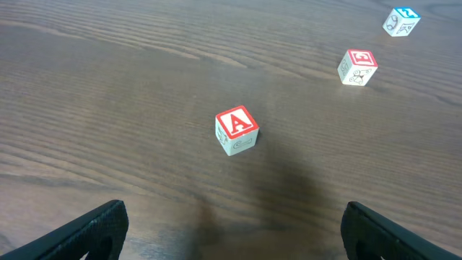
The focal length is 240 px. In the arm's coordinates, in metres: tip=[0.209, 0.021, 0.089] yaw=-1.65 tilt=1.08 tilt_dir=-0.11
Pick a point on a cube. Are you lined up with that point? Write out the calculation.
Cube: at (236, 126)
Where the gripper would land, going straight down: (221, 252)
Gap right in the picture ≈ 0.009 m
Gap up in the picture ≈ 0.095 m
Picture right, in the arm's axes = (cos(yaw), sin(yaw)) = (cos(-1.65), sin(-1.65)) = (-0.079, -0.997)
Picture up, in the arm's axes = (-sin(yaw), cos(yaw)) = (0.997, -0.079)
Move = gap right × picture right + gap up × picture up = 0.009 × (-0.079, -0.997) + 0.095 × (0.997, -0.079) = (0.094, -0.016) m
New position = tip + move = (0.209, 0.021) + (0.094, -0.016) = (0.303, 0.005) m
Distance to move = √(0.094² + (-0.016)²) = 0.095 m
Lined up (within 0.02 m)? 0.095 ≥ 0.02, so no
